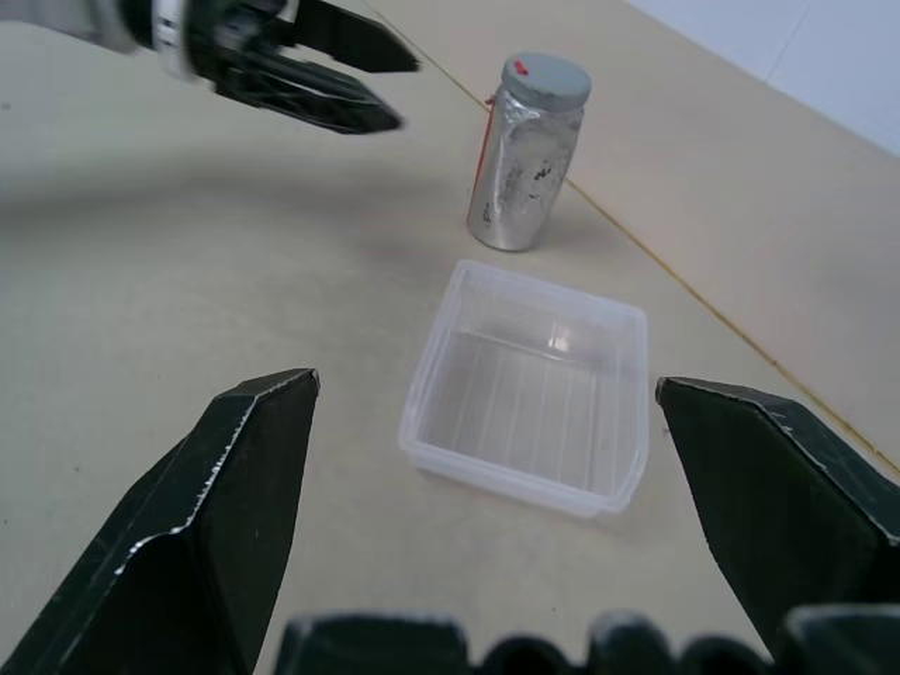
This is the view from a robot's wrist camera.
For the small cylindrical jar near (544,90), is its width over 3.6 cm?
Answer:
yes
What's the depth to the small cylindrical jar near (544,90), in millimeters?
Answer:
approximately 286 mm
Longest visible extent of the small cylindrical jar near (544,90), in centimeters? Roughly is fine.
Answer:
approximately 11 cm
